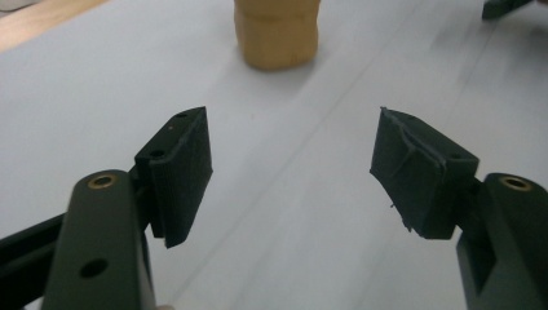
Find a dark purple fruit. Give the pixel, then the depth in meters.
not in this picture
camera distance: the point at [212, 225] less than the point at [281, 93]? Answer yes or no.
yes
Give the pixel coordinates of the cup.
[277, 32]
